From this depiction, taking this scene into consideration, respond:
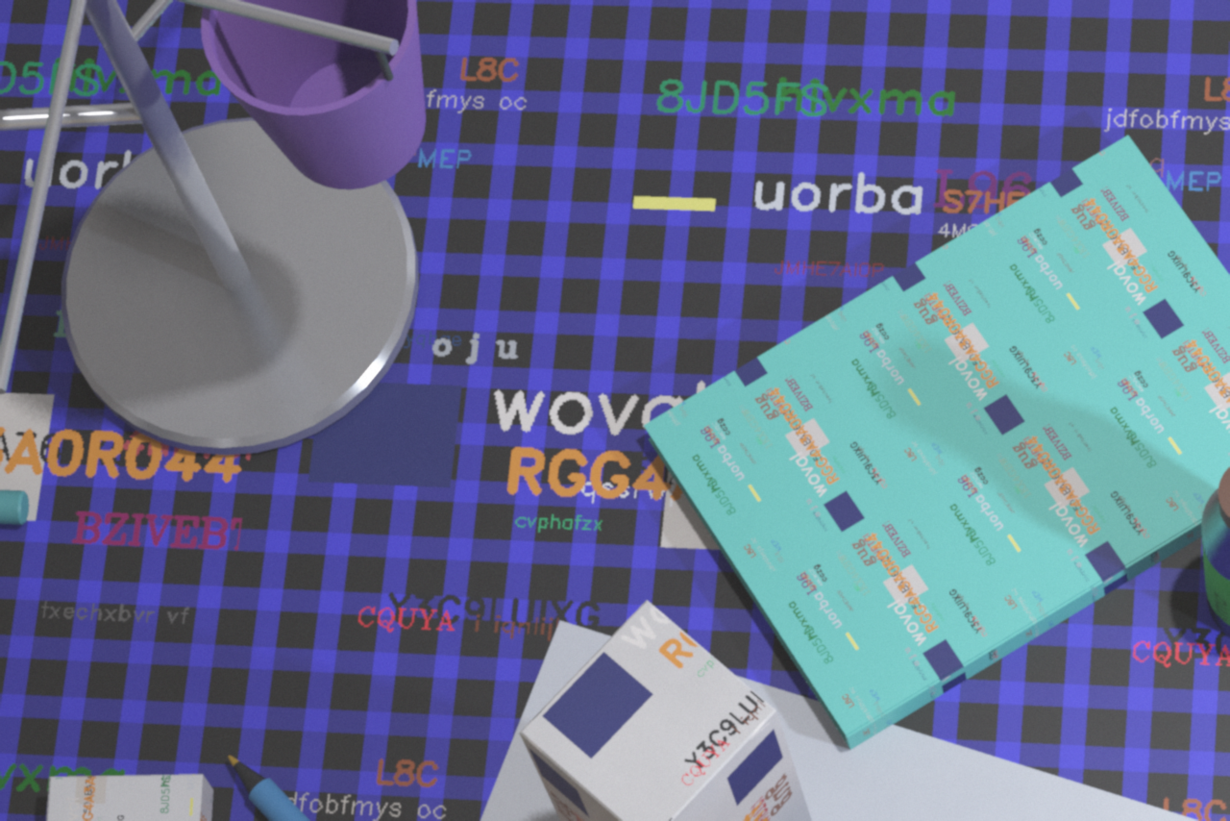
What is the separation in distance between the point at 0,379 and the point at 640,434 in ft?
1.233

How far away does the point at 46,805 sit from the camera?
2.090 metres

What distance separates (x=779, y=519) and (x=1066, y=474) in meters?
0.119

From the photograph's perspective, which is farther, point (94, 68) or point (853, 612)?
point (94, 68)

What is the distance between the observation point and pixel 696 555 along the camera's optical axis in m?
2.094

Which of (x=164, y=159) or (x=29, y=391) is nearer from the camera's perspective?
(x=164, y=159)

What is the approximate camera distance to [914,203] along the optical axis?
214.2 cm

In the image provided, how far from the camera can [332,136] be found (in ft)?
6.161

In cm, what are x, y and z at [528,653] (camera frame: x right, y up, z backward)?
(-3.6, -10.0, -208.7)

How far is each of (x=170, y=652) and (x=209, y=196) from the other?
19.3 cm

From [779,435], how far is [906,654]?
111 mm

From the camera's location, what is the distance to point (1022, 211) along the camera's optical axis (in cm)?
211.6

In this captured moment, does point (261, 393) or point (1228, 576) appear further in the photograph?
point (261, 393)

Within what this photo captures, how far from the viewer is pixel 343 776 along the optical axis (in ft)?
6.815

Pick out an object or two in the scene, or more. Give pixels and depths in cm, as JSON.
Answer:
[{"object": "cup", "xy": [324, 75], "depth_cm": 195.5}]

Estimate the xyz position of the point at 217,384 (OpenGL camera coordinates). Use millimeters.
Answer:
(-168, 11, -2138)

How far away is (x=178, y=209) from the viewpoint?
217.3cm

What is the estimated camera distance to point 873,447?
2084 mm
